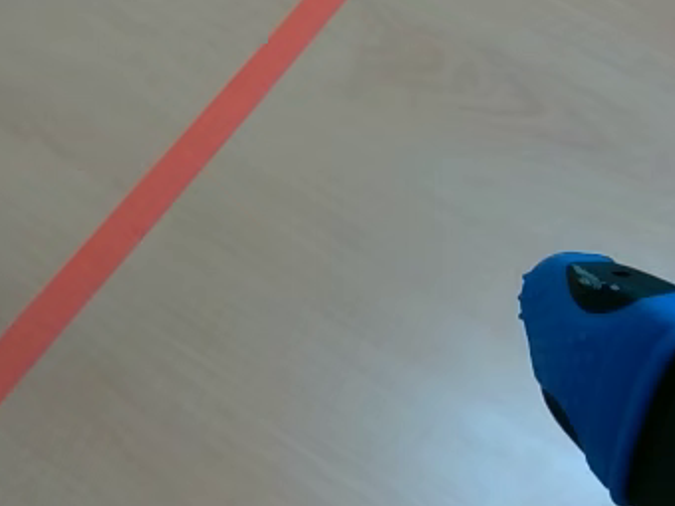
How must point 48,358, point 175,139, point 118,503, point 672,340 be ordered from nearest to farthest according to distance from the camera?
point 672,340
point 118,503
point 48,358
point 175,139

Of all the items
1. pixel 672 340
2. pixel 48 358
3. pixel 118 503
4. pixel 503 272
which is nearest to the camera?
pixel 672 340

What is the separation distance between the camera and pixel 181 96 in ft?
1.260

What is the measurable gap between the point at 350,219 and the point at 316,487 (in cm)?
12.1

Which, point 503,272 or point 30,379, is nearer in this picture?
point 30,379

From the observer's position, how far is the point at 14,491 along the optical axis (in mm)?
286

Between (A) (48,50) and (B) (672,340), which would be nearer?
(B) (672,340)

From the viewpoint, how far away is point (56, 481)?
0.289 meters

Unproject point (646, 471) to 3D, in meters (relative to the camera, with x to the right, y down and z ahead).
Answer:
(0.037, 0.026, 0.094)

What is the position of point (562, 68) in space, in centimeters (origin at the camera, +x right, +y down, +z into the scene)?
(11.3, -9.4, 40.3)

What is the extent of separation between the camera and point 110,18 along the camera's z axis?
16.08 inches

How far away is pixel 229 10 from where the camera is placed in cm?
41.4

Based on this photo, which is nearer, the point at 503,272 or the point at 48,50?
the point at 503,272

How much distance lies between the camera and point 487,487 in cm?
29.7

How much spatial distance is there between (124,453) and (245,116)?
0.172m

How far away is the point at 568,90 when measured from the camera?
15.57 inches

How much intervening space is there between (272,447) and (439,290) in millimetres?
98

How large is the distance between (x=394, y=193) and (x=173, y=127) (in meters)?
0.111

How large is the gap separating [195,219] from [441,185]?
11.4cm

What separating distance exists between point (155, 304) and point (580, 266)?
25.0 centimetres

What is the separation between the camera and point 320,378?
0.315m

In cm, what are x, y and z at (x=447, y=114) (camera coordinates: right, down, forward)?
(5.3, -6.8, 38.5)

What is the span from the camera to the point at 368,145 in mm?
374
